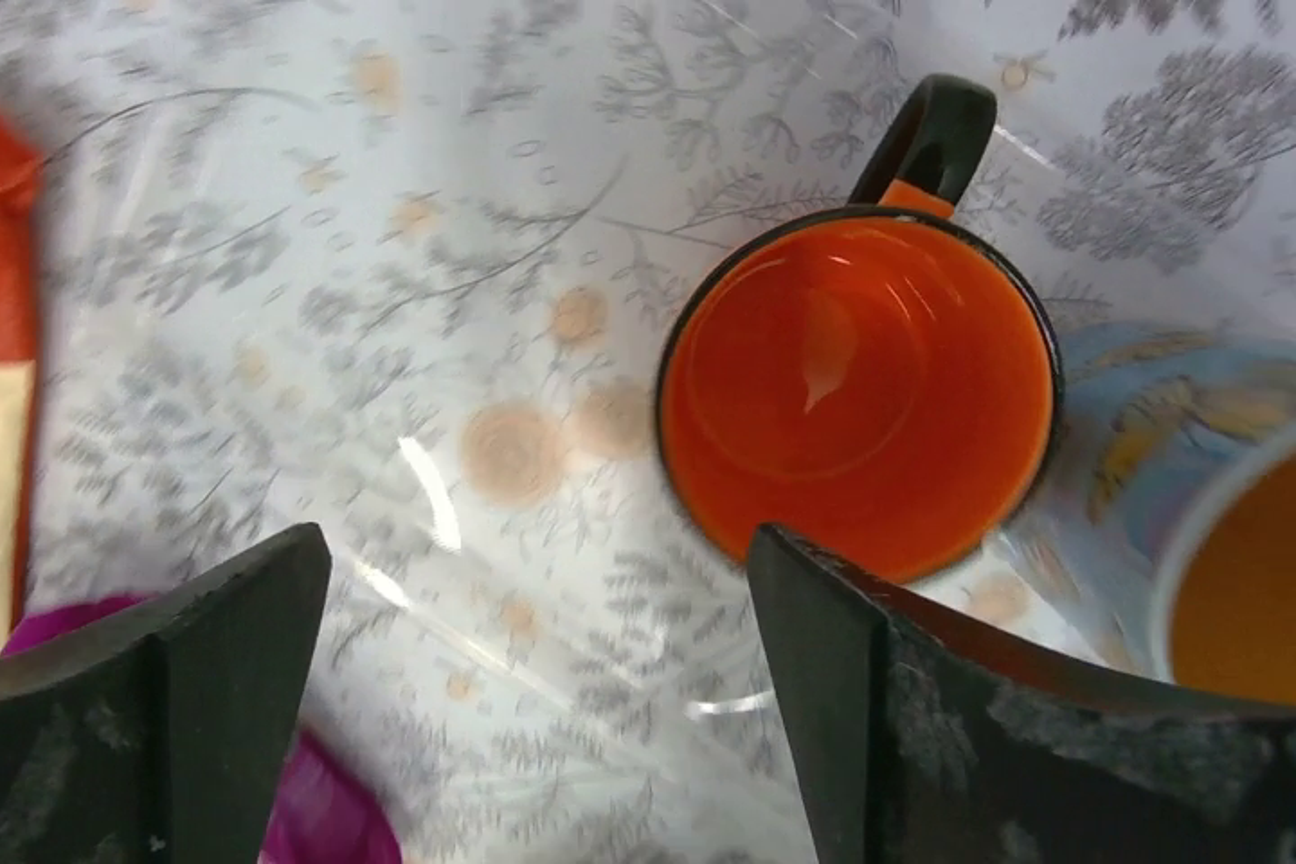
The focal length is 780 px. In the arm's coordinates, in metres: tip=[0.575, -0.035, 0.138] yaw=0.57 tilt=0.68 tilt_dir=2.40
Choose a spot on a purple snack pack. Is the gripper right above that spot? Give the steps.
Purple snack pack: at (328, 827)
Spot straight below the gripper: (619, 412)
Gap right in the picture ≈ -0.116 m
Gap up in the picture ≈ -0.174 m
Picture right, in the arm's axes = (cos(yaw), sin(yaw)) = (cos(0.57), sin(0.57)) = (0.842, 0.540)
Picture up, in the arm's axes = (-sin(yaw), cos(yaw)) = (-0.540, 0.842)
Move = gap right × picture right + gap up × picture up = -0.116 × (0.842, 0.540) + (-0.174) × (-0.540, 0.842) = (-0.004, -0.209) m
New position = tip + move = (0.575, -0.035) + (-0.004, -0.209) = (0.571, -0.244) m
Distance to move = √((-0.004)² + (-0.209)²) = 0.209 m
Lined up (within 0.02 m)? 0.209 ≥ 0.02, so no
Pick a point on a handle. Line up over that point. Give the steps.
Handle: at (917, 175)
Spot straight below the gripper: (619, 412)
Gap right in the picture ≈ 0.075 m
Gap up in the picture ≈ 0.068 m
Picture right, in the arm's axes = (cos(yaw), sin(yaw)) = (cos(0.57), sin(0.57)) = (0.842, 0.540)
Picture up, in the arm's axes = (-sin(yaw), cos(yaw)) = (-0.540, 0.842)
Move = gap right × picture right + gap up × picture up = 0.075 × (0.842, 0.540) + 0.068 × (-0.540, 0.842) = (0.026, 0.098) m
New position = tip + move = (0.575, -0.035) + (0.026, 0.098) = (0.601, 0.063) m
Distance to move = √(0.026² + 0.098²) = 0.101 m
Already lined up (within 0.02 m)? 0.101 ≥ 0.02, so no
